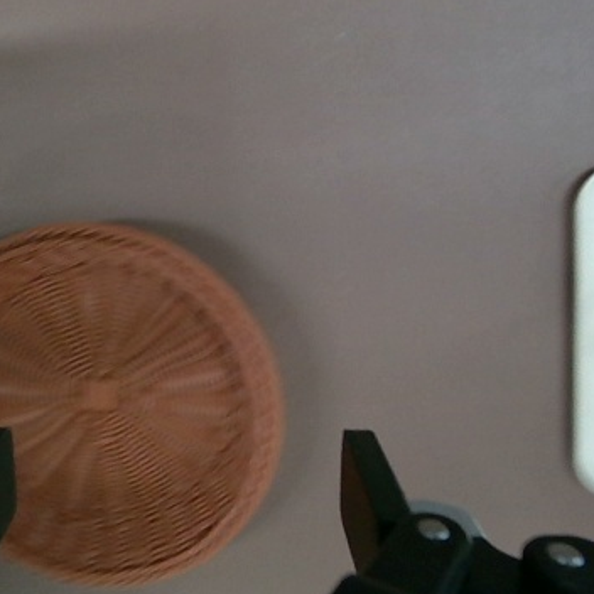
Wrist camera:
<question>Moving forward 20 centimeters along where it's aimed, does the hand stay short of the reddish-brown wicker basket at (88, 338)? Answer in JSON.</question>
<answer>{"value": true}</answer>
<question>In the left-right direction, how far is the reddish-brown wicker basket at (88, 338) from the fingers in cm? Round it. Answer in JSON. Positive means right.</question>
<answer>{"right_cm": -10}</answer>
